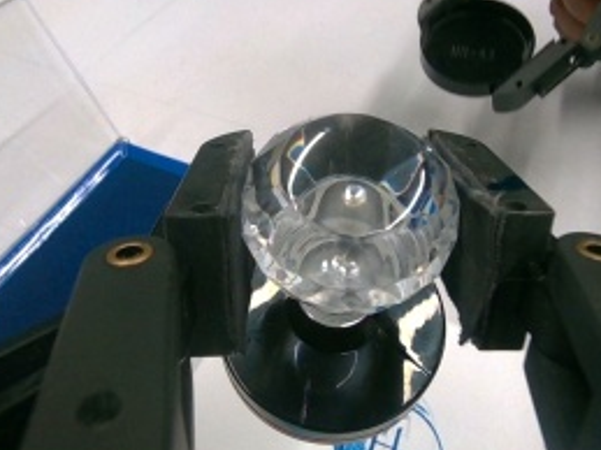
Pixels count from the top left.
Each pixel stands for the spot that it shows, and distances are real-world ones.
What's the distance between the spot at pixel (328, 356) and the spot at pixel (474, 286)? Roughly is fine.
Answer: 39 millimetres
In this picture, how far from the camera is the spot at pixel (414, 386)? Roughly is fine.
Answer: 112 millimetres
I'd like the distance from the camera to the spot at pixel (328, 356). Roughly is fine.
Answer: 112 millimetres
Which object, the spot at pixel (449, 335) or the spot at pixel (140, 172), has more distance to the camera?
Answer: The spot at pixel (140, 172)
Along the viewing direction, how far away is the spot at pixel (474, 286)? Roughly is fine.
Answer: 87 millimetres
Tell me how far into the scene the spot at pixel (379, 388) sits, measured from the camera. Roughly is fine.
Answer: 110 millimetres
Less than 240 millimetres from the camera: is that where the spot at pixel (530, 17) is? (yes/no)
Answer: No
